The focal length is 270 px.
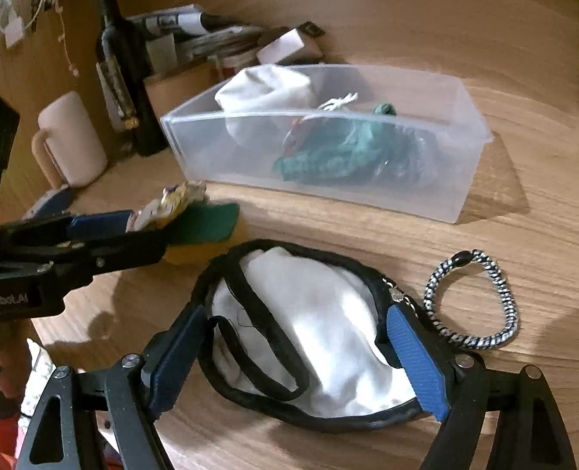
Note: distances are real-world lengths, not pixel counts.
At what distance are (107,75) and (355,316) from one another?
39.0cm

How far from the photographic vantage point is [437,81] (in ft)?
0.678

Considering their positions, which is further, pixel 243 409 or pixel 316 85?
pixel 316 85

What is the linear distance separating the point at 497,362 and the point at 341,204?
0.491 ft

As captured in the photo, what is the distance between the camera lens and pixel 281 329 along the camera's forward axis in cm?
10.9

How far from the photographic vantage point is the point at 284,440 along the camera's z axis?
92 millimetres

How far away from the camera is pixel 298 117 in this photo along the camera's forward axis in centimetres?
15.4

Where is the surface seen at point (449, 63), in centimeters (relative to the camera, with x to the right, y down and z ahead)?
(22.0, -24.1, 26.3)

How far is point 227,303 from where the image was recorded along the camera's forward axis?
123mm

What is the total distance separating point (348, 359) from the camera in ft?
0.328

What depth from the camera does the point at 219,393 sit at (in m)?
0.103

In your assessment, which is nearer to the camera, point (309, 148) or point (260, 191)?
point (309, 148)

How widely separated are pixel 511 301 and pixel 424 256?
0.063 m

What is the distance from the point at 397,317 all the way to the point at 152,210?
0.144 metres

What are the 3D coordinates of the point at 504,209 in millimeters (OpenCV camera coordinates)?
(173, -22, 162)

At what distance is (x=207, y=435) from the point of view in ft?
0.314

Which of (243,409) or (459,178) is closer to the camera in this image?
(243,409)

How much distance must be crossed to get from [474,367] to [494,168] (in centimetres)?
22.8

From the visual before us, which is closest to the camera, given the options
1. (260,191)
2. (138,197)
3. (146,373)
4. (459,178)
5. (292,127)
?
(146,373)

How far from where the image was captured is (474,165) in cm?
12.2

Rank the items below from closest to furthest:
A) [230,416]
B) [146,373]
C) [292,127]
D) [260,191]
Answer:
1. [146,373]
2. [230,416]
3. [292,127]
4. [260,191]

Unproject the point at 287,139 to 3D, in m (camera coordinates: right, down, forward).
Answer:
(-0.002, -0.065, 0.172)

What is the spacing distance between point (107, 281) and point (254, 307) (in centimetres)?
14.8
